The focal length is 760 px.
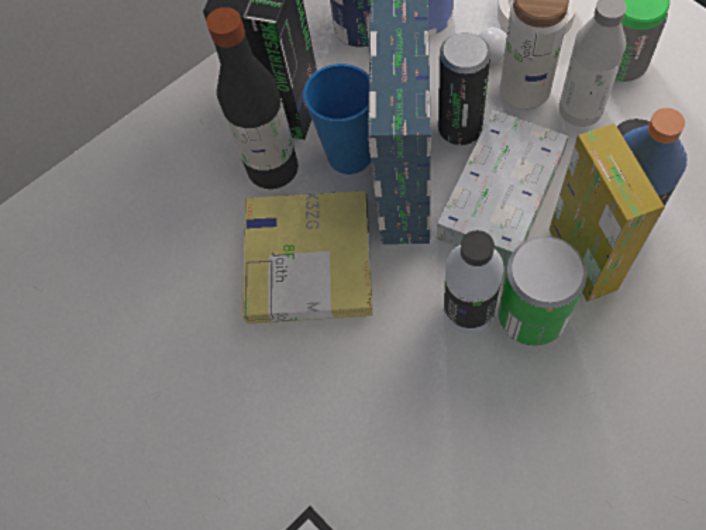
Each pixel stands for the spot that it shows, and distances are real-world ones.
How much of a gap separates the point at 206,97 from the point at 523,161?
39.3 cm

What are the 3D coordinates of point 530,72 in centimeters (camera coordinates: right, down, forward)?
(19.9, -21.5, 83.8)

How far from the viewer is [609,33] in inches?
30.07

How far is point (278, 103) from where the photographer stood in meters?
0.780

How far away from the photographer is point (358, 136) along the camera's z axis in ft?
2.658

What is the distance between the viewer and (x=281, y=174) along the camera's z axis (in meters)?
0.862

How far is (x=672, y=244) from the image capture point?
2.649 ft

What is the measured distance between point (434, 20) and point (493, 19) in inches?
3.44

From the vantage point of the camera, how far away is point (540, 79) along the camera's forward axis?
85.0cm

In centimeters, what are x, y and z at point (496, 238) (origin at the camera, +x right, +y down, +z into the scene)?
(15.2, -2.8, 79.0)

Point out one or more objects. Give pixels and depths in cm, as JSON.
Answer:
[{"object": "box", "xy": [400, 116], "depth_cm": 66.5}, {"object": "bottle", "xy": [251, 105], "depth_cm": 75.3}]

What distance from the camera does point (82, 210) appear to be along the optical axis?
0.892 meters

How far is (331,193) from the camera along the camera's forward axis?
0.846 meters
